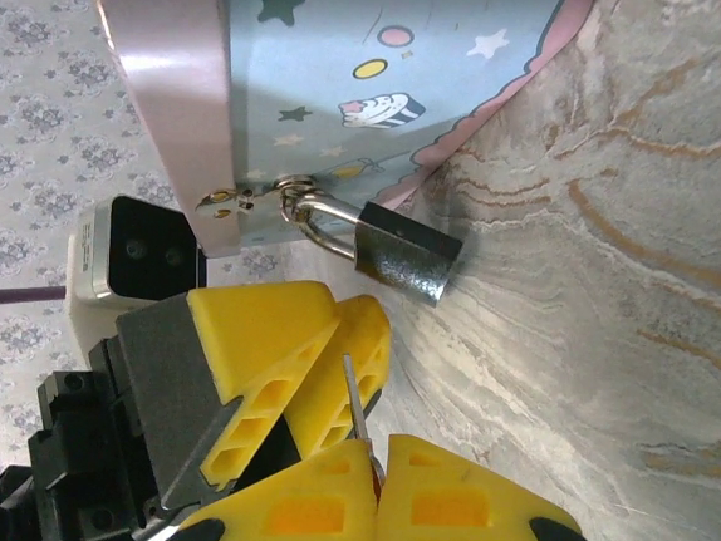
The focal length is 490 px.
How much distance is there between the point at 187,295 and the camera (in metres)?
0.14

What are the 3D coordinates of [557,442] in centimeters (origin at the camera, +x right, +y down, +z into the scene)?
(4.4, 3.8, 10.6)

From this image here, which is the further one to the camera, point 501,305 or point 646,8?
point 501,305

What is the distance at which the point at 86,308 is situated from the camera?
0.621 ft

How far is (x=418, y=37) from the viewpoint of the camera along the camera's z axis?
0.08 m

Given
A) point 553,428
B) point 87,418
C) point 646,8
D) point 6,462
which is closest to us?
point 646,8

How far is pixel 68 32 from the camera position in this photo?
26.62 inches

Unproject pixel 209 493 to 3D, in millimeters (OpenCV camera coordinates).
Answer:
(-44, 65, 142)

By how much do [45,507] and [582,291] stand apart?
15.4 cm

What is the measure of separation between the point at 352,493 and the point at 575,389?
5.4 cm

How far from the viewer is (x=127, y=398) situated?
0.16 meters

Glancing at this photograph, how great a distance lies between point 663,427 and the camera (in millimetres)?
77

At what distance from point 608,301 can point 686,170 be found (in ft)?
0.09

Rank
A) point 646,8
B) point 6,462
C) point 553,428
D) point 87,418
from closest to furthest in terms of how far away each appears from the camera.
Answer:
1. point 646,8
2. point 553,428
3. point 87,418
4. point 6,462

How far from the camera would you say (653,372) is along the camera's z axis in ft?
0.26

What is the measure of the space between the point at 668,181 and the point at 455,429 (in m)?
0.11

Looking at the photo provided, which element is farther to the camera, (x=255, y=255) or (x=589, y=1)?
(x=255, y=255)

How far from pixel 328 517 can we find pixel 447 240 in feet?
0.24

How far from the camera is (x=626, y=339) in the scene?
83mm

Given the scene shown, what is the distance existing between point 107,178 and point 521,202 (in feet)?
2.31

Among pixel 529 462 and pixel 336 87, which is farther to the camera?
pixel 529 462

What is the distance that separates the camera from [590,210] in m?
0.09

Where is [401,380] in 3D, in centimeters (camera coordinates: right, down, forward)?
(1.8, 4.9, 21.6)
